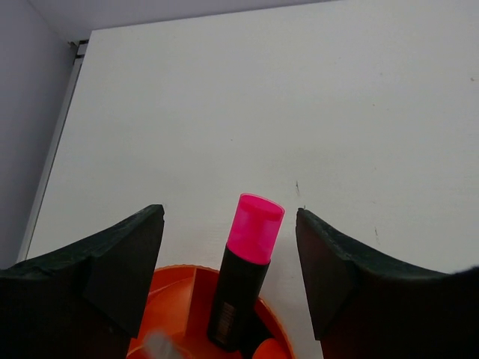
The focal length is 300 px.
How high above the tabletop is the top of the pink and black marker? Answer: 141 millimeters
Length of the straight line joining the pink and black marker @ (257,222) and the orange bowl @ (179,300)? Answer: 81 millimeters
